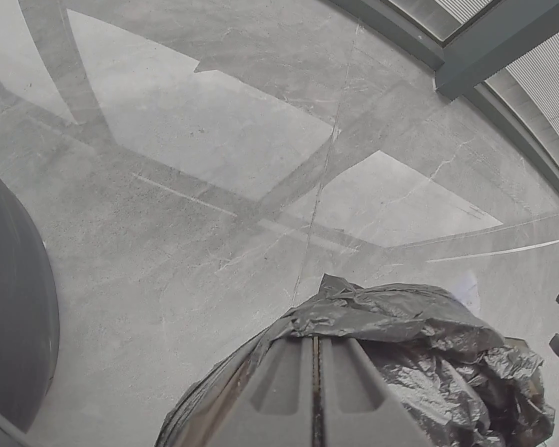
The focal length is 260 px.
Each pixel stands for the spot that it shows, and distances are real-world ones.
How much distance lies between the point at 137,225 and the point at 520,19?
2.631ft

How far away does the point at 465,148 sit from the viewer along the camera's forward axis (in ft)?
1.757

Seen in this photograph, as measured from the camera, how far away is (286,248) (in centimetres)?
34.3

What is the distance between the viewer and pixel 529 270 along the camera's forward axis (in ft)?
1.853

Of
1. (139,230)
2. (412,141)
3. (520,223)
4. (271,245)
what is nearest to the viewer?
(139,230)

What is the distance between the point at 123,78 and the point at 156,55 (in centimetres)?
6.2

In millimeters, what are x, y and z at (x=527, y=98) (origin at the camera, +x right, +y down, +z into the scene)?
(814, -383, 548)

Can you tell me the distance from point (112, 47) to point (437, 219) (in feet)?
2.074

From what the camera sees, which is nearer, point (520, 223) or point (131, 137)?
point (131, 137)

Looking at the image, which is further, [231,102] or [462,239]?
[462,239]

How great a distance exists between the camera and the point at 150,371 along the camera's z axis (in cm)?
26.6

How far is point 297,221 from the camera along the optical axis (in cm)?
35.3

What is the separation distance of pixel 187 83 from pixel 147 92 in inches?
2.27

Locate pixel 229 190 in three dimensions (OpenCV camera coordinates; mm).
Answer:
(-64, -41, 330)

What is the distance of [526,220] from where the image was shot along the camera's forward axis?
0.606 m

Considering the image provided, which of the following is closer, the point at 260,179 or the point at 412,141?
the point at 260,179

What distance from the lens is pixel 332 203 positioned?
14.82 inches

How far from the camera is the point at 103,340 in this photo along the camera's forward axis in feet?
0.835

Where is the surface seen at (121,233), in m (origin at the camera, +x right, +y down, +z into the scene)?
(-0.181, 0.016, 0.279)

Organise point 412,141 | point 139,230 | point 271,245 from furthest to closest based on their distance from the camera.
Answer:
point 412,141
point 271,245
point 139,230

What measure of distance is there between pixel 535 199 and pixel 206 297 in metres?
1.091

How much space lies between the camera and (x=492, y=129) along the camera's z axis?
2.068 feet

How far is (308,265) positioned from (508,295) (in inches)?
22.29
